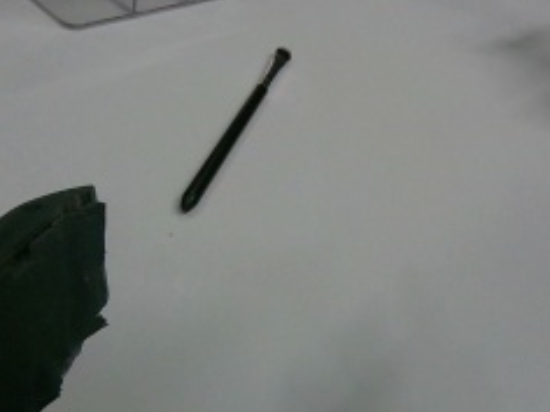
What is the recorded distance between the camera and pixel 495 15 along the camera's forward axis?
473mm

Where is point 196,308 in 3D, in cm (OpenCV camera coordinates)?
(-2.7, 3.6, 18.4)

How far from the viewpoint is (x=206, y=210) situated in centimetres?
21.6

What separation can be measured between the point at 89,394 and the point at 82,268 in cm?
9.0

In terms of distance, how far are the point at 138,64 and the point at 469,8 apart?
34.3 centimetres

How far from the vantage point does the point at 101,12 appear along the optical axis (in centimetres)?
29.1

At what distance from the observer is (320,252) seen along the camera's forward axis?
216mm

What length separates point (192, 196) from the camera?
21.5cm

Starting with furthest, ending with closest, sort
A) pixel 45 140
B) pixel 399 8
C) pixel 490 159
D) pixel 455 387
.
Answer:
1. pixel 399 8
2. pixel 490 159
3. pixel 45 140
4. pixel 455 387

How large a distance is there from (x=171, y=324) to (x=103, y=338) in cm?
2.2

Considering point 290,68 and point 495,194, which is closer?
point 495,194

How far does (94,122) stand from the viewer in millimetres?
237

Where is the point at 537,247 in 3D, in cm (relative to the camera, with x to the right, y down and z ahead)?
(13.5, 2.2, 25.2)

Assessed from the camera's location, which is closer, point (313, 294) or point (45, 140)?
point (313, 294)

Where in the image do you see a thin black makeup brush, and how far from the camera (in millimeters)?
(234, 129), 253 millimeters

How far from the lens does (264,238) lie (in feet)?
0.701

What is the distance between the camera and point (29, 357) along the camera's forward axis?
0.229 feet

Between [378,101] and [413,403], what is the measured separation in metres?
0.191
